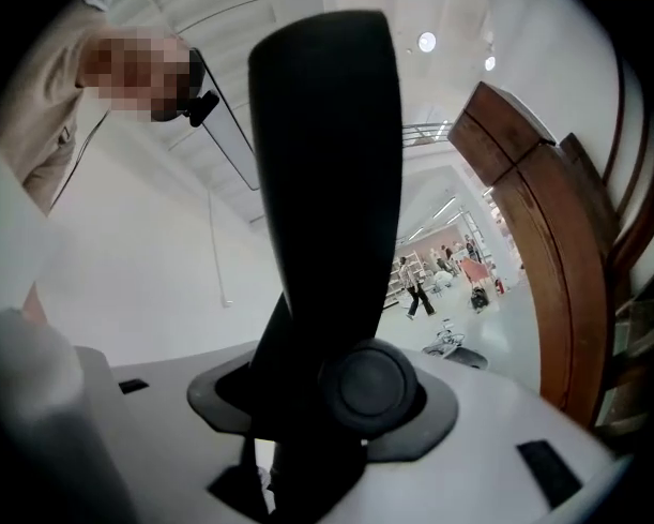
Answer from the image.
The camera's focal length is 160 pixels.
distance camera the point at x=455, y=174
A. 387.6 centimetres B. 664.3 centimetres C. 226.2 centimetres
C

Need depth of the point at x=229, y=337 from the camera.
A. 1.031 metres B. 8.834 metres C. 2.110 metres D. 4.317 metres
A

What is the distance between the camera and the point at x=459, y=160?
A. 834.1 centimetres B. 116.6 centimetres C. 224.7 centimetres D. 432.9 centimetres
C

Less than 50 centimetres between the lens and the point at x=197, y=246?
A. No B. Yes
A

